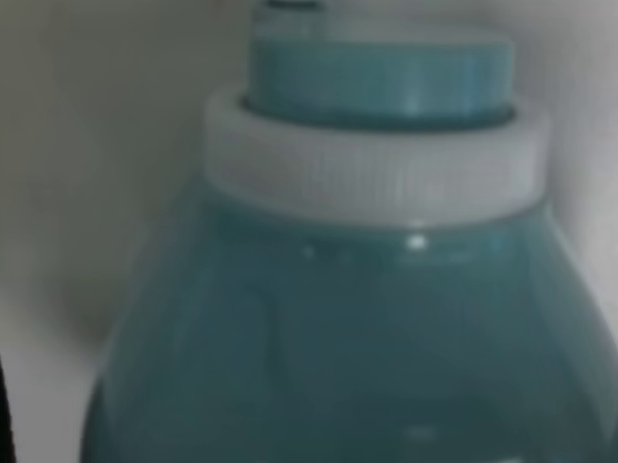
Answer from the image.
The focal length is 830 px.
Operator: please estimate depth for the point at (x=585, y=93)
Options: 16 millimetres | 33 millimetres | 70 millimetres | 148 millimetres
Robot: 148 millimetres
Operator: In this picture, how far from the camera is the point at (x=66, y=443)?
Options: 173 millimetres | 83 millimetres
Robot: 173 millimetres
Operator: Give me the depth of the point at (x=43, y=93).
Options: 41 millimetres | 79 millimetres | 150 millimetres
Robot: 150 millimetres
Operator: Estimate the distance between the camera and the point at (x=546, y=236).
Options: 154 millimetres | 102 millimetres
Robot: 154 millimetres
